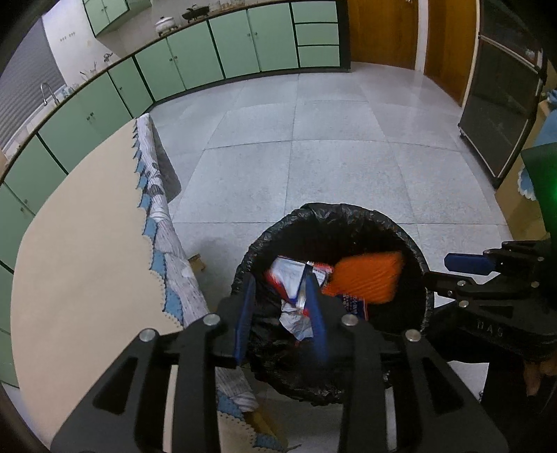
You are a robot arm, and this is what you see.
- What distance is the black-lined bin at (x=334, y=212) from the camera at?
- About 374 mm.
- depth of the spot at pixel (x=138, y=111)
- 1594 mm from the camera.
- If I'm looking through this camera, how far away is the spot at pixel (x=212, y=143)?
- It's 1092 mm away.
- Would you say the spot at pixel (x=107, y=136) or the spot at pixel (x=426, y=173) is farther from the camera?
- The spot at pixel (x=107, y=136) lies farther out.
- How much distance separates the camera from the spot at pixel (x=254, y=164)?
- Roughly 919 mm.
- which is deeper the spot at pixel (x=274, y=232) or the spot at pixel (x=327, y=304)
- That's the spot at pixel (x=274, y=232).
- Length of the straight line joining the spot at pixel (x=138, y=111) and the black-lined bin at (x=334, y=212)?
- Roughly 2310 mm.
